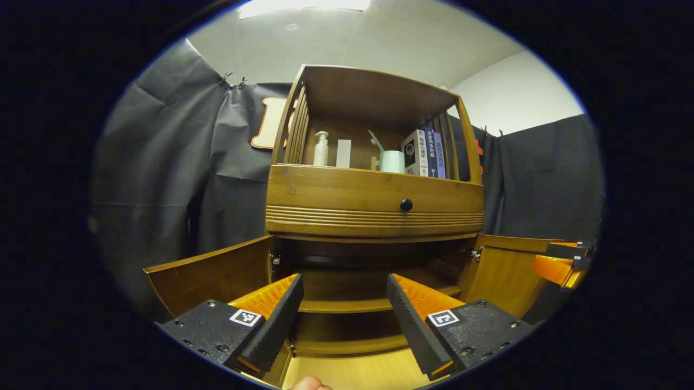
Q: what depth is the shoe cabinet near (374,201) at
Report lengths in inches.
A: 13.0 inches
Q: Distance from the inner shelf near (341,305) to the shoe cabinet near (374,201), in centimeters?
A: 27.6 centimeters
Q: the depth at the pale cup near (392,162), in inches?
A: 19.2 inches
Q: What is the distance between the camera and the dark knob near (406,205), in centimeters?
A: 33.1 centimeters
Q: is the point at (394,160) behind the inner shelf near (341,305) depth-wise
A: yes
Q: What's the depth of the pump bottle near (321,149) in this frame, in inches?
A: 22.1 inches
